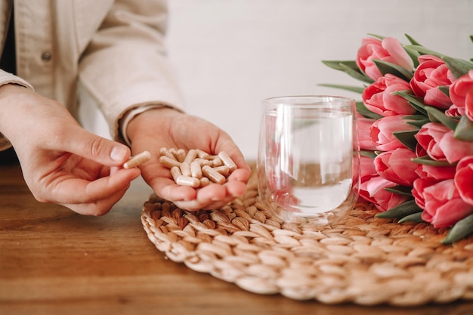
From this vantage point, how far off is point (x=394, y=125)? I need it in mm. No need to be exact. Return JSON.

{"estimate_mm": 604}

Estimate the distance from the camera to the glass of water at (x=308, y=158). I need it in mm. No need to be exact. Return JSON.

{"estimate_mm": 580}

Can you tell how far point (x=426, y=189) is from the camera? I need it in mm. No need to be exact. Return JSON.

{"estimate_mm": 565}

quick q: the pink tulip at (x=381, y=54) under 2000 mm from the cam? Return JSON.

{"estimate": true}

Could you tell me how far apart the pile of white capsules at (x=196, y=166) and point (x=394, y=125) really are? I need it in mm. No need to be exact. Return JSON.

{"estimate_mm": 176}

Give me the direct distance from the glass of water at (x=308, y=158) to the pink tulip at (x=381, y=54). I need it in mm. No need to be exact. Return JSON.

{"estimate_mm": 132}

